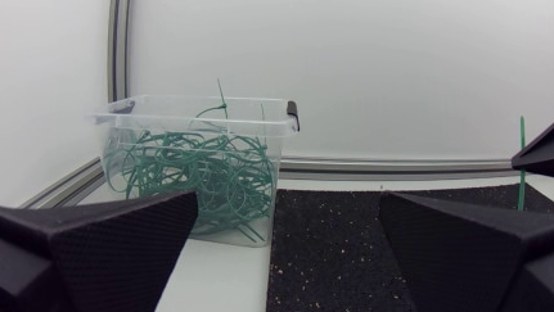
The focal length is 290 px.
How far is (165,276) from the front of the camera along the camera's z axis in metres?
0.09

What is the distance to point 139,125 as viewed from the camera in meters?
0.31

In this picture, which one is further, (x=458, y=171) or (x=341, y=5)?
(x=458, y=171)

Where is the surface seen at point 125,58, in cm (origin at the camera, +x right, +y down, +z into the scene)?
(-33.9, -20.6, 55.6)

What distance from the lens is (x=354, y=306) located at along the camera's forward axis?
0.26 m

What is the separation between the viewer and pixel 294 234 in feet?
1.29

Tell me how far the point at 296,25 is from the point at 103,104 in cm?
45.5

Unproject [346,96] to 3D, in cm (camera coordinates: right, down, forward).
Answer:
(14.9, -12.5, 60.2)

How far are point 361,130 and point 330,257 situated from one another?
35.7 centimetres

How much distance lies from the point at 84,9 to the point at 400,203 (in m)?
0.60

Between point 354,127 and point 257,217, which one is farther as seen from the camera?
point 354,127

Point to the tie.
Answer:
[522, 135]

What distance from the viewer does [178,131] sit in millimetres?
314

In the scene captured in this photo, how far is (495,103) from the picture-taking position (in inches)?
23.25

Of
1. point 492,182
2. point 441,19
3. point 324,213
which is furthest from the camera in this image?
point 492,182

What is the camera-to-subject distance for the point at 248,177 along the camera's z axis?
1.108 ft

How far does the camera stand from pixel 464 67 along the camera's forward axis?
0.57 meters

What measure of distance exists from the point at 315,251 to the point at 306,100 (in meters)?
0.35
